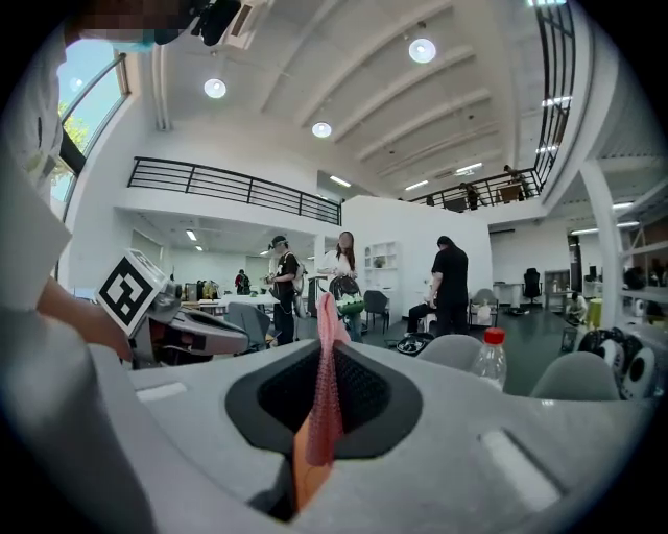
Estimate the real-world distance between point (259, 333) and point (204, 170). approx 407 centimetres
Work out how far point (240, 203) is from point (362, 158). I get 509 centimetres.
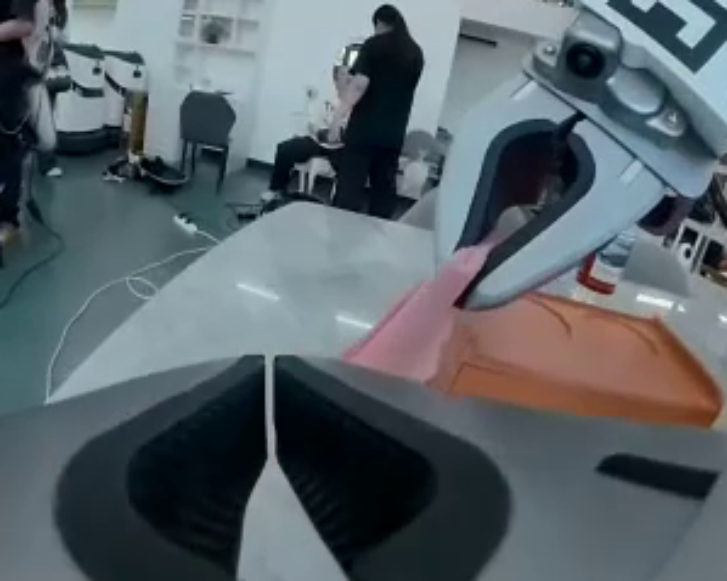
Estimate the real-world distance between point (465, 212) and point (25, 322). approx 158 centimetres
Work out how far point (229, 168) is from point (139, 1). I get 227 centimetres.
